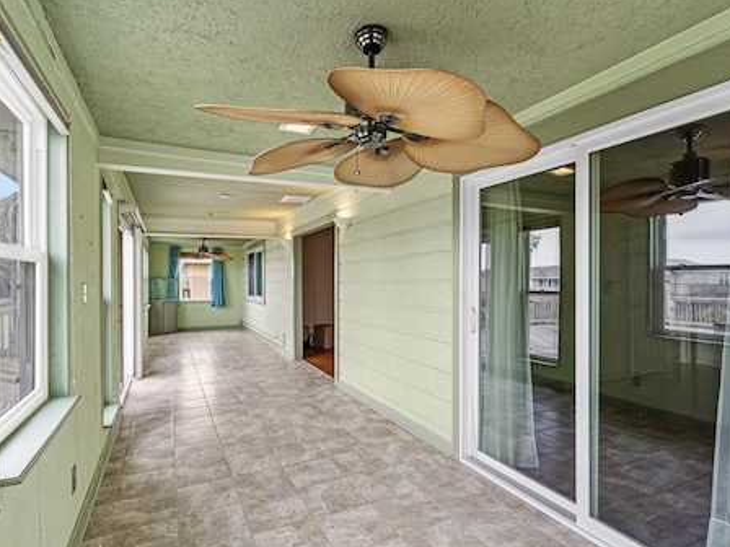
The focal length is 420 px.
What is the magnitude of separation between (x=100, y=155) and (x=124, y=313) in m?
2.92

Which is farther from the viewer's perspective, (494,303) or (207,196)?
(207,196)

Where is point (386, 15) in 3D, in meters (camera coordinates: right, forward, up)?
(0.08, 1.65, 0.99)

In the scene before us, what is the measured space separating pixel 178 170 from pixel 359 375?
2827mm

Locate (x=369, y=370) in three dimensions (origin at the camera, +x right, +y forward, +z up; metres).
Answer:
(0.04, 4.56, -1.06)

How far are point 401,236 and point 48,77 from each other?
2807mm

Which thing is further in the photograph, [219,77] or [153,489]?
[153,489]

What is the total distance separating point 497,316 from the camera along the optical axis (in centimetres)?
303

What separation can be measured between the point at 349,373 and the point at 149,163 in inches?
122

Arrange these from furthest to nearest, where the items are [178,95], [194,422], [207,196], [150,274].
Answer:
[150,274], [207,196], [194,422], [178,95]

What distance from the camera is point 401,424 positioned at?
3.88 m

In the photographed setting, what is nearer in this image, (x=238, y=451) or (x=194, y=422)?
(x=238, y=451)

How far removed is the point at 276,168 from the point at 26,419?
4.96ft

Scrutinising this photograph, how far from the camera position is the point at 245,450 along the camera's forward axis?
3351mm

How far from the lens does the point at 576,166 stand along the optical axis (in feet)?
7.89

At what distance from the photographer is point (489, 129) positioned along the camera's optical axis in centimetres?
144

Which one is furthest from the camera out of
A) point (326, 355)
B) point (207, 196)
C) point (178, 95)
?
point (326, 355)

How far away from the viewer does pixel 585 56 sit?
1.99m

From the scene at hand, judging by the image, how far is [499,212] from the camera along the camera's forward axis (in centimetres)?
301

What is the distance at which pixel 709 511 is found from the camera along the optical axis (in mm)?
2093

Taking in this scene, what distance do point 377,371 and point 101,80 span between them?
3.35m

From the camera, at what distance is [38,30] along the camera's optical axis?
162 centimetres

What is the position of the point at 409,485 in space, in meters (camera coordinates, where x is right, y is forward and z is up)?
(0.30, 2.77, -1.42)
